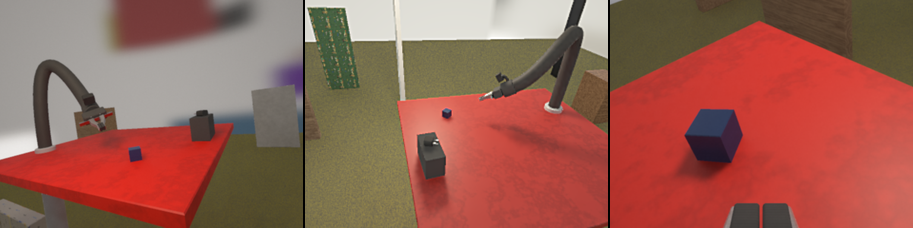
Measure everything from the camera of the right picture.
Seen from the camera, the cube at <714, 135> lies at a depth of 25.3 cm.
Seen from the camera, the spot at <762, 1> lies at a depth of 227.9 cm.
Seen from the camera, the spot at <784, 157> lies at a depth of 26.5 cm.
